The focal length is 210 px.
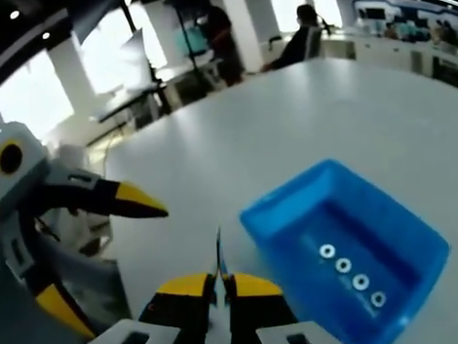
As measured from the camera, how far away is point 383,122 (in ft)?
1.115

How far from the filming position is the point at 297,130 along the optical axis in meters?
0.395

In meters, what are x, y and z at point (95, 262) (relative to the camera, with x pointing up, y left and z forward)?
(-0.117, 0.170, 0.207)

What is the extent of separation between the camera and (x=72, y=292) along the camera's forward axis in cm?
16.6

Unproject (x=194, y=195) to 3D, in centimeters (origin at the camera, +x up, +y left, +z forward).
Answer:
(-3.7, 5.4, 31.7)

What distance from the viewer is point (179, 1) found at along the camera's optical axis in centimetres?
132.8

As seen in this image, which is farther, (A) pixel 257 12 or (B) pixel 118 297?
(A) pixel 257 12

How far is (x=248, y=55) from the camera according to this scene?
3791mm

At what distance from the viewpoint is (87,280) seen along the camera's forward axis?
7.27 inches

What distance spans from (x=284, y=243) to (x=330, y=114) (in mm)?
337

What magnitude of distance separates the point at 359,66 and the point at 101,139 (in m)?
4.222

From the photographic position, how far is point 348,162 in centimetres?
28.2

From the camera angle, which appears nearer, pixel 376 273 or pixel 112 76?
pixel 376 273

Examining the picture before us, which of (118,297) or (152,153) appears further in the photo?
(152,153)

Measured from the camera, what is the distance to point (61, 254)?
16.9 cm

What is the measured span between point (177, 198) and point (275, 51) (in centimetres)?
368.8

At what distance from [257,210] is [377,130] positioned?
1.048ft
